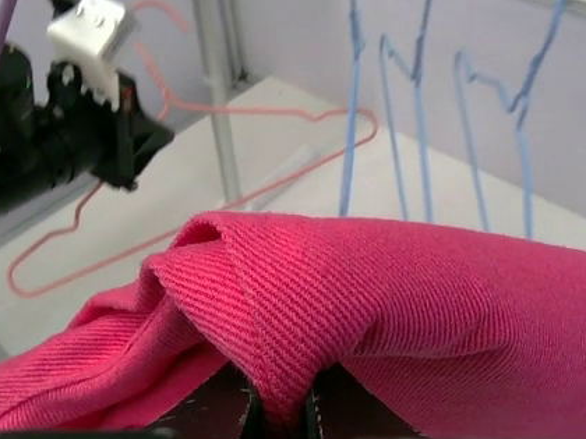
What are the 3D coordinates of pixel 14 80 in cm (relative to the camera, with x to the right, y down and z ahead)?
(-17.3, -8.6, 34.3)

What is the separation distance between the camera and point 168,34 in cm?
103.2

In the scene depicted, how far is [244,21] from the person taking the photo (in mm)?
1113

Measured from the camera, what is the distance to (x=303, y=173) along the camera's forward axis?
0.93m

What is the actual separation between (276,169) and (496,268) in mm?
796

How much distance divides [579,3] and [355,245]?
283 millimetres

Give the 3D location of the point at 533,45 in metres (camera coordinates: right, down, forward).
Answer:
(0.318, -0.230, 0.728)

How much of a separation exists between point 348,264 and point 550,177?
2.662 ft

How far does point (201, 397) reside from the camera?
0.286 ft

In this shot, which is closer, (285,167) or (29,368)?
(29,368)

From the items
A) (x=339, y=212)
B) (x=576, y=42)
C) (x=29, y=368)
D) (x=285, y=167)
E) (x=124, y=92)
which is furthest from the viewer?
(x=285, y=167)

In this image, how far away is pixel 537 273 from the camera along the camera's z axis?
141mm

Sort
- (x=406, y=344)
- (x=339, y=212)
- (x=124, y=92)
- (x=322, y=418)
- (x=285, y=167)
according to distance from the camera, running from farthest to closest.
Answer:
(x=285, y=167)
(x=339, y=212)
(x=124, y=92)
(x=406, y=344)
(x=322, y=418)

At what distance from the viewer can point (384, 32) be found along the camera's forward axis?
0.89m

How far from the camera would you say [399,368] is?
0.13m

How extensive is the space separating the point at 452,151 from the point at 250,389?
2.933 ft

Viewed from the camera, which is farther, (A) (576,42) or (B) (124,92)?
(A) (576,42)

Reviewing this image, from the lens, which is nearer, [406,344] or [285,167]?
[406,344]

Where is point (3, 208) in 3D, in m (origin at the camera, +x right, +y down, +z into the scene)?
(-0.206, -0.008, 0.389)

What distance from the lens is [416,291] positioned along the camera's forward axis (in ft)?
0.37

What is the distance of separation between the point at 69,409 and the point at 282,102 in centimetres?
98.8

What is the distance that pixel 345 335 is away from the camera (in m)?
0.10

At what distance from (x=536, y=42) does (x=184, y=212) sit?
564 mm
